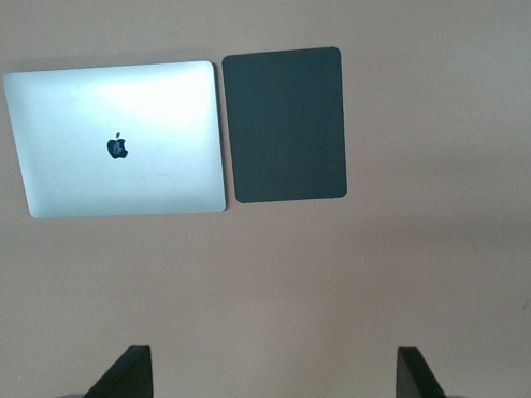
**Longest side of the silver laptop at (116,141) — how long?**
302 millimeters

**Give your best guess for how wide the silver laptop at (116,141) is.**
211 millimeters

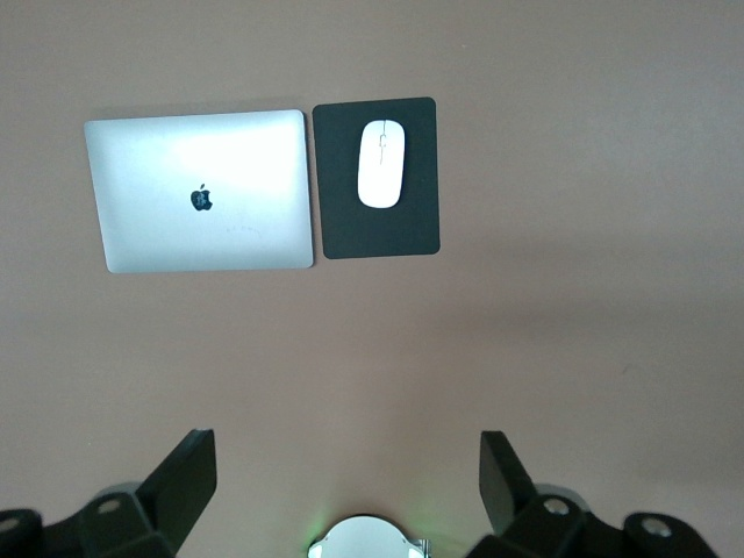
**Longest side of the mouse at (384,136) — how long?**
113 millimeters

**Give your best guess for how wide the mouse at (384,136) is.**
57 millimeters

